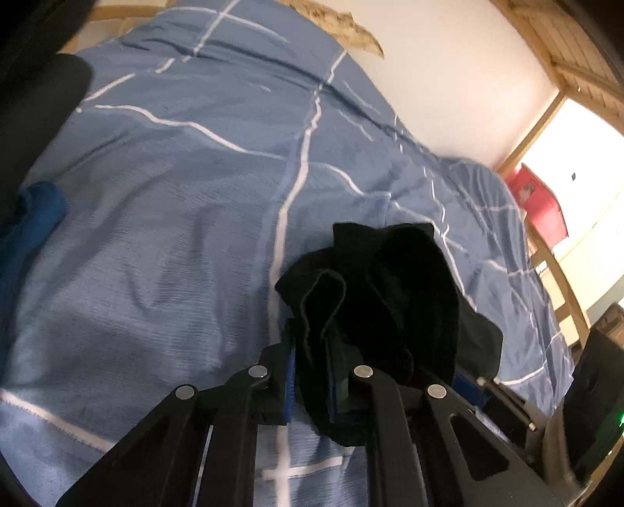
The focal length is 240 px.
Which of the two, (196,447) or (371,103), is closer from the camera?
(196,447)

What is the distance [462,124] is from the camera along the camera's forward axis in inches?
33.53

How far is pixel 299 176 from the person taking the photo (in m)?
0.24

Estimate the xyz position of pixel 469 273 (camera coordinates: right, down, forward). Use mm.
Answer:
(299, 16, 376)

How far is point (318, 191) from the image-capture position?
0.829 feet

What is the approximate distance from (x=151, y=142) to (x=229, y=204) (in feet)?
0.38

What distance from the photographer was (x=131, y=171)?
0.492 feet

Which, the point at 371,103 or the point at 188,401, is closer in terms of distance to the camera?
the point at 188,401

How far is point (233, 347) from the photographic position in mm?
125

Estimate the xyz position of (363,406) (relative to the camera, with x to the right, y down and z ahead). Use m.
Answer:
(0.017, 0.045, 0.065)

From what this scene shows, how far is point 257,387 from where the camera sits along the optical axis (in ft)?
0.23

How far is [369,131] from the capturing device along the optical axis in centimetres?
51.6

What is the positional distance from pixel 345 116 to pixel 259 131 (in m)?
0.31

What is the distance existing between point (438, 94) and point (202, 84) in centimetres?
103.0

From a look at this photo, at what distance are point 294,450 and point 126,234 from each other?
16.5 centimetres

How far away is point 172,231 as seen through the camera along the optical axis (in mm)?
143

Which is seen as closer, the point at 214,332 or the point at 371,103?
the point at 214,332

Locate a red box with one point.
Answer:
[539, 206]
